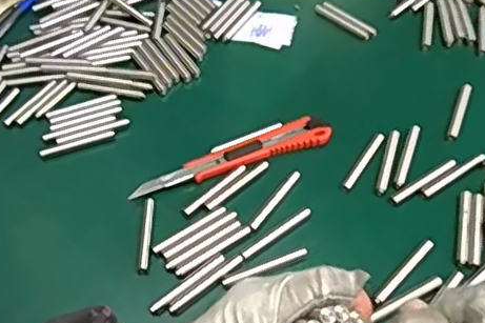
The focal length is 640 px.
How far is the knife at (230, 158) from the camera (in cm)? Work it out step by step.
Opposite edges: (135, 190), (332, 130)
Real span across the view ≈ 15.2 cm
Span in pixels = sqrt((332 - 135)^2 + (190 - 130)^2) = 206 px
Depth = focal length * real span / span in pixels = 640 * 15.2 / 206 = 47.2 cm
